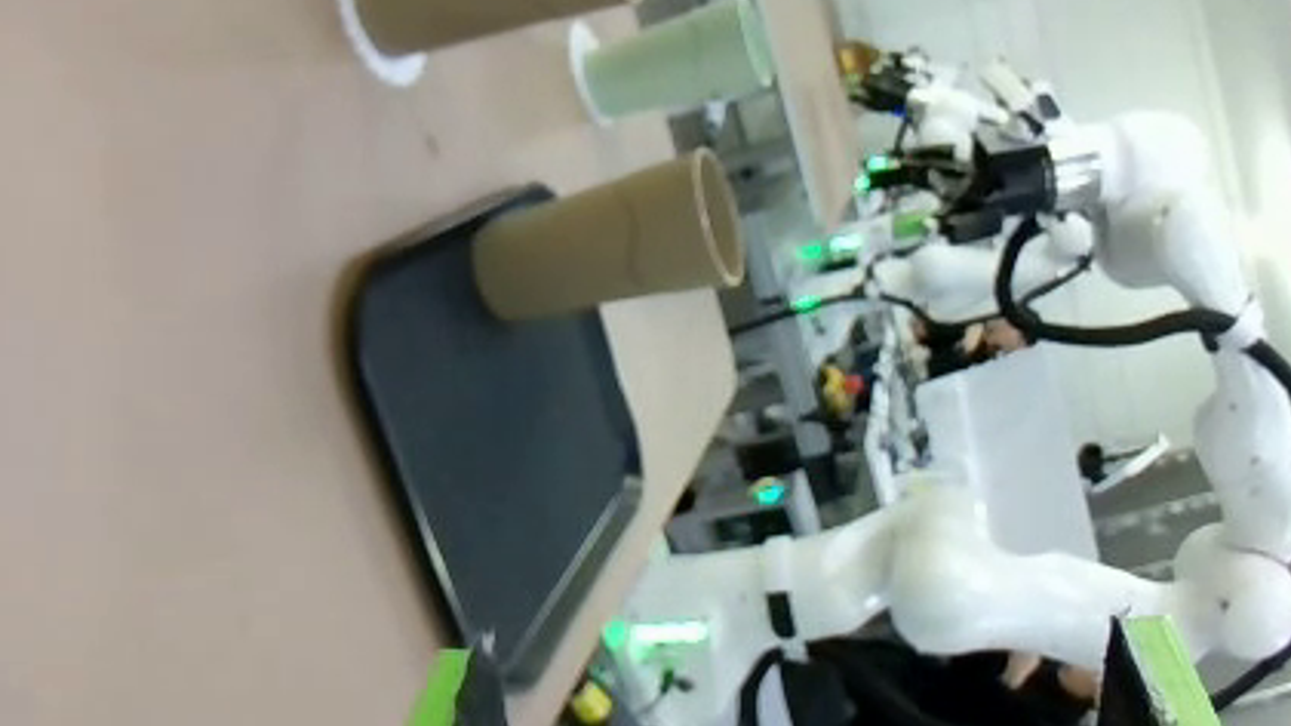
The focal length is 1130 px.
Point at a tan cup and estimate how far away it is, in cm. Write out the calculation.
Location: (656, 229)
Edge pixels: (483, 294), (737, 211)
Size in the image = sqrt((737 - 483)^2 + (294 - 211)^2) = 267 px
Real size ≈ 17.2 cm
Distance = focal length * real size / size in the image = 1130 * 17.2 / 267 = 72.8 cm
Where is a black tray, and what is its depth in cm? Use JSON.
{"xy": [499, 429], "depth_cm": 68.7}
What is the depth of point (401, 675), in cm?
51.8
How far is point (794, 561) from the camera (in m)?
1.142
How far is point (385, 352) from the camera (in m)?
0.580
